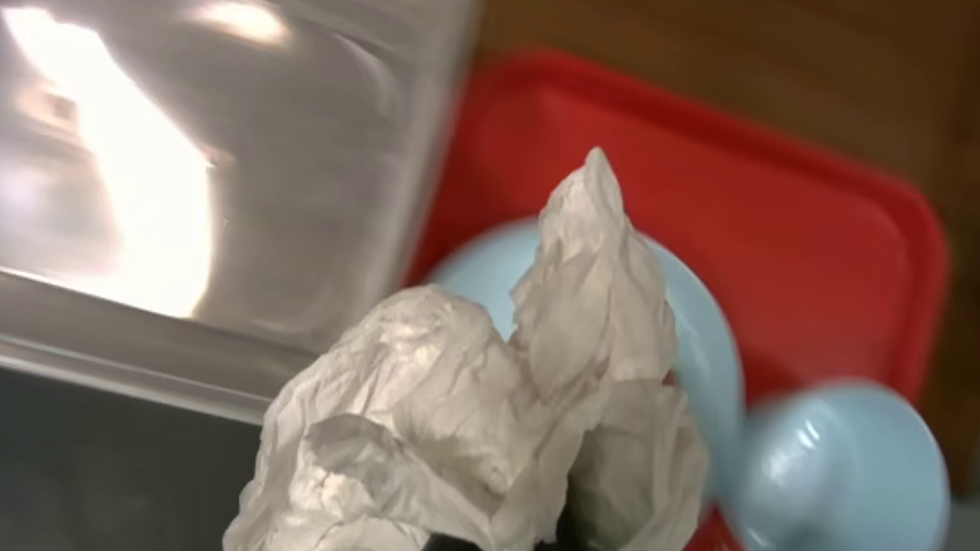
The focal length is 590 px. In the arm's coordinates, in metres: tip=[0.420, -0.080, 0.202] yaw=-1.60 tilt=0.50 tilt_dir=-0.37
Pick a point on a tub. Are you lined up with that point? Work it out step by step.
Tub: at (150, 143)
Going straight down, the gripper lands at: (436, 360)
Error right in the picture: about -0.136 m
Error up in the picture: about 0.104 m
Picture right, in the arm's axes = (cos(yaw), sin(yaw)) = (cos(-1.60), sin(-1.60)) = (-0.029, -1.000)
Picture up, in the arm's axes = (-sin(yaw), cos(yaw)) = (1.000, -0.029)
Move = error right * picture right + error up * picture up = -0.136 * (-0.029, -1.000) + 0.104 * (1.000, -0.029) = (0.108, 0.133) m
Target = tip + move = (0.420, -0.080) + (0.108, 0.133) = (0.528, 0.053) m
Distance to move = sqrt(0.108^2 + 0.133^2) = 0.171 m
Lined up (within 0.02 m)? 0.171 >= 0.02, so no
